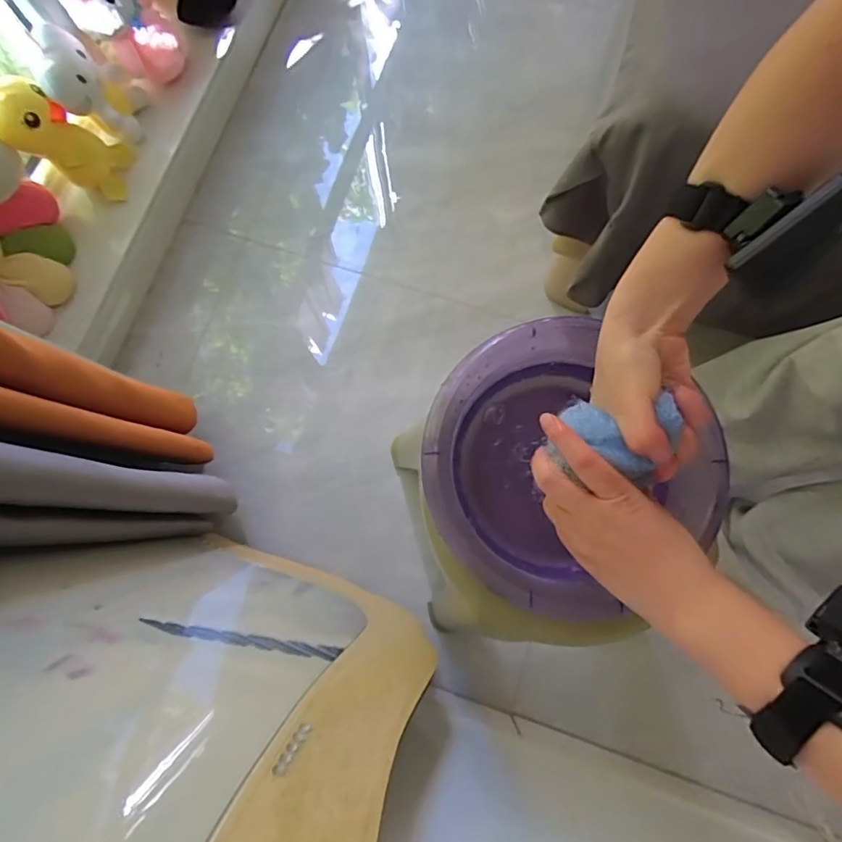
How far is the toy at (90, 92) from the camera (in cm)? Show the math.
Endpoints: (32, 29), (141, 141)
True size ≈ 28.1 cm
Size in pixels = √((141 - 32)² + (141 - 29)²) = 156 px
Focal length ≈ 520 px
Depth = focal length × true size / size in pixels = 520 × 28.1 / 156 = 93.7 cm
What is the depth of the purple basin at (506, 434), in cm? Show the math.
Endpoints: (420, 468), (729, 468)
True size ≈ 27.8 cm
Size in pixels = 729 - 420 = 309 px
Depth = focal length × true size / size in pixels = 520 × 27.8 / 309 = 46.8 cm
